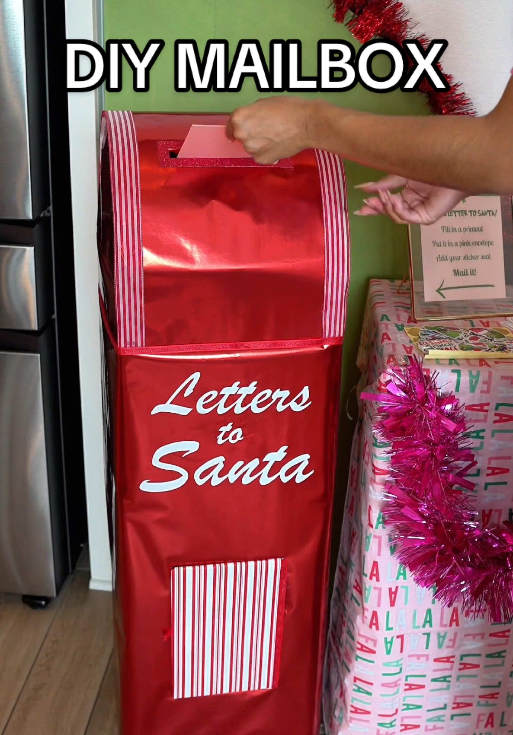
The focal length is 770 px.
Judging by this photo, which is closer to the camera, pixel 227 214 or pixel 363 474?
pixel 227 214

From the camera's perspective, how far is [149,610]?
4.24ft

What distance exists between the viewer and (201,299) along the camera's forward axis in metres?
1.11

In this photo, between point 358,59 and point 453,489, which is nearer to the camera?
point 453,489

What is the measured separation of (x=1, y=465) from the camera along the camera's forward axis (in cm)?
172

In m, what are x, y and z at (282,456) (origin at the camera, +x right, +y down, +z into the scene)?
(0.04, 0.14, 1.23)

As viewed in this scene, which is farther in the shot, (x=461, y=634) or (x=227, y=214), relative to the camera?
(x=461, y=634)

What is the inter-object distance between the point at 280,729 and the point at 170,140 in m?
1.08

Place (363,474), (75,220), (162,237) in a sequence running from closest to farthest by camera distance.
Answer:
(162,237) → (363,474) → (75,220)

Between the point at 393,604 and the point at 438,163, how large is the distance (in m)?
0.75

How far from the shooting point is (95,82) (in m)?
1.49

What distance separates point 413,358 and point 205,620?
1.88 ft

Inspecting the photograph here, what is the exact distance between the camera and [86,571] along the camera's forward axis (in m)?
1.98

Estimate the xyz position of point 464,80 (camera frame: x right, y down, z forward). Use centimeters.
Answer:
(40, -55, 147)

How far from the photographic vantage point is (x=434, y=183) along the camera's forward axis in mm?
916

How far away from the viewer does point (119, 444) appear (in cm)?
119

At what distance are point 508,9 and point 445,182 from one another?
735 millimetres

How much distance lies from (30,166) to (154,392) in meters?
0.60

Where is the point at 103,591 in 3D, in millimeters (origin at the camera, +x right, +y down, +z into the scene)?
(-381, 557, 1915)

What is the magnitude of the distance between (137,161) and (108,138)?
0.07 m

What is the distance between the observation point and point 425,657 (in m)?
1.35

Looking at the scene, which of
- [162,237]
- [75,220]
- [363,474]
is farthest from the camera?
[75,220]

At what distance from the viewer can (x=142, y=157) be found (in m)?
1.11
